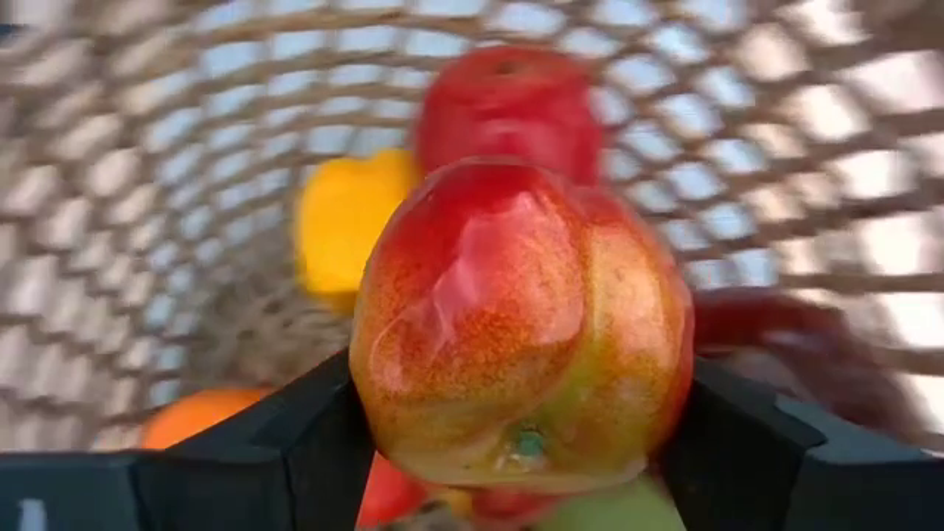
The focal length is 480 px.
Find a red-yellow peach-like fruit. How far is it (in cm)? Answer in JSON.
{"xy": [515, 325], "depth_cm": 7.0}
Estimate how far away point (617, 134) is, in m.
0.215
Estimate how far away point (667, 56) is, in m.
0.170
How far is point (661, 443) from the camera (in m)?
0.081
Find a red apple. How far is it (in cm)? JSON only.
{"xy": [508, 102], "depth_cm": 16.0}
